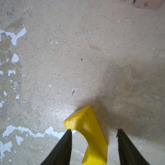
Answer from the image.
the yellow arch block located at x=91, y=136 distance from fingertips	0.3 in
